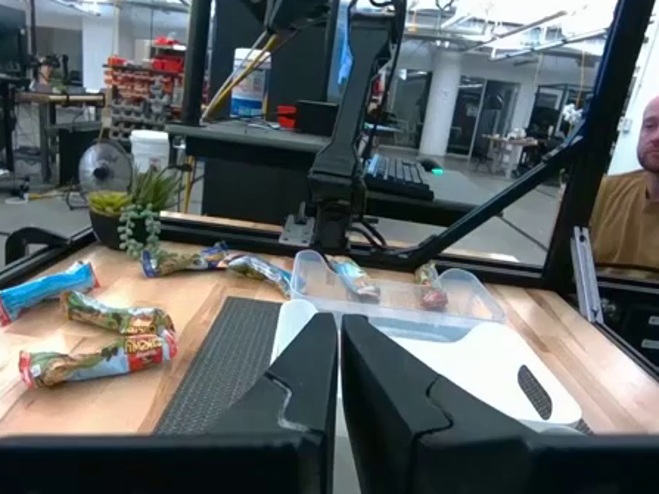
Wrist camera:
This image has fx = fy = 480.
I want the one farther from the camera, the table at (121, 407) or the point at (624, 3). The point at (624, 3) is further away.
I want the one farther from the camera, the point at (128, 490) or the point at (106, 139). The point at (106, 139) is further away.
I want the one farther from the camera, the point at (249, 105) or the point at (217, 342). The point at (249, 105) is further away.
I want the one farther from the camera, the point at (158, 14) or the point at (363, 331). The point at (158, 14) is further away.
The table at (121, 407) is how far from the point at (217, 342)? 4.9 inches or so.
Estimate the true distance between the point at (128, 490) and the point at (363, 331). Close to 2.6 inches.
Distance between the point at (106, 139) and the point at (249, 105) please Straight line: 98.4 inches.
